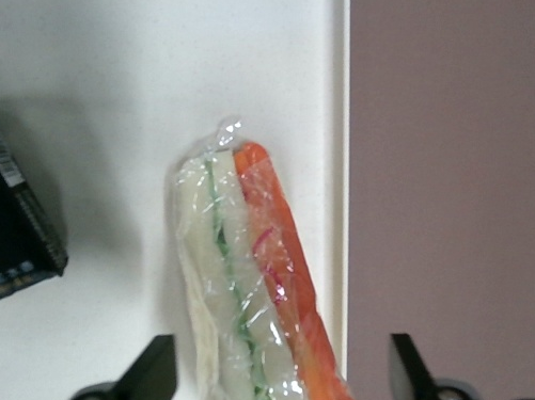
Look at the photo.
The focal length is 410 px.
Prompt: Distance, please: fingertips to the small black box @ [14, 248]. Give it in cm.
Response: 10.8 cm

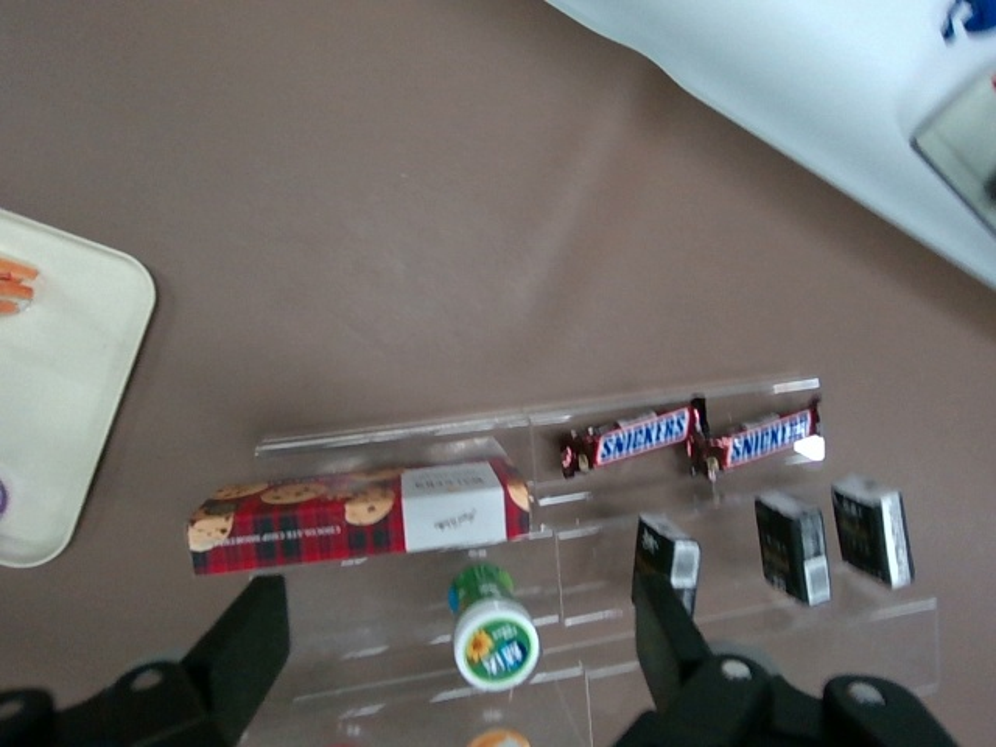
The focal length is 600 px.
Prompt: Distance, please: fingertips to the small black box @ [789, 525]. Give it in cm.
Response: 38.1 cm

